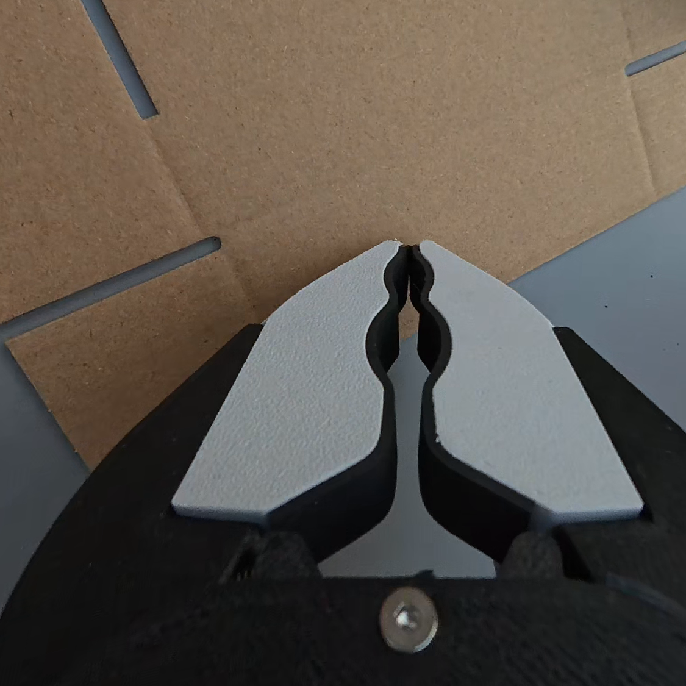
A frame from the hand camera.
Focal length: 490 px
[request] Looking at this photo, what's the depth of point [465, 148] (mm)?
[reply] Point [465, 148] sits 142 mm from the camera.
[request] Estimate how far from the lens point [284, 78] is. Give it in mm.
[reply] The camera sees point [284, 78] at a depth of 124 mm.
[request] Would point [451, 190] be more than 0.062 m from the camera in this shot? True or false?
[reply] True
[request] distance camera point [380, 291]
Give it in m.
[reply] The range from the camera to point [380, 291] is 0.105 m.
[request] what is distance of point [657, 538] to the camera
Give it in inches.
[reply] The camera sees point [657, 538] at a depth of 2.4 in.
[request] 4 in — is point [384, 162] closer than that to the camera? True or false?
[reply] False
